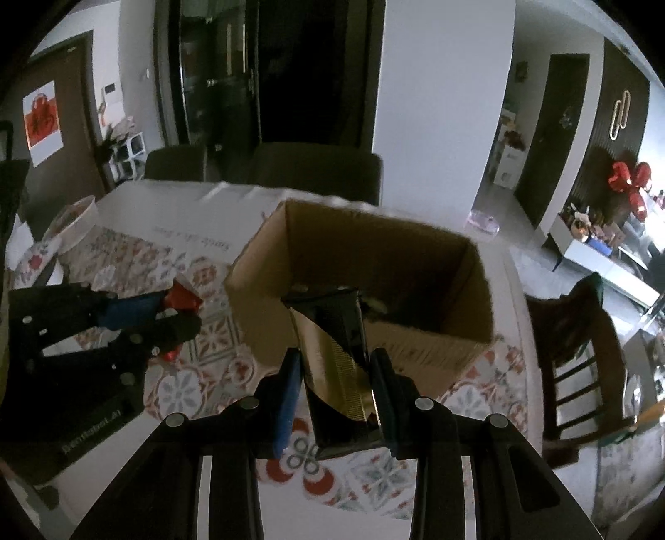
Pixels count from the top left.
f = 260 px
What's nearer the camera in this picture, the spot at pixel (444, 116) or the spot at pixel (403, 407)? The nearer to the camera, of the spot at pixel (444, 116) and the spot at pixel (403, 407), is the spot at pixel (403, 407).
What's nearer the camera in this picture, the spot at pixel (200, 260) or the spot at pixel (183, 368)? The nearer to the camera, of the spot at pixel (200, 260) and the spot at pixel (183, 368), is the spot at pixel (183, 368).
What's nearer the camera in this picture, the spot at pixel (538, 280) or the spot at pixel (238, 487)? The nearer to the camera, of the spot at pixel (538, 280) and the spot at pixel (238, 487), is the spot at pixel (238, 487).
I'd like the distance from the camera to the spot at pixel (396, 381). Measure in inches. The picture puts the spot at pixel (396, 381) at a depth of 4in.
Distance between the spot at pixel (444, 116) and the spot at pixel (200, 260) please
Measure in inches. Going straight from the spot at pixel (444, 116) to the spot at pixel (200, 260) covers 47in.
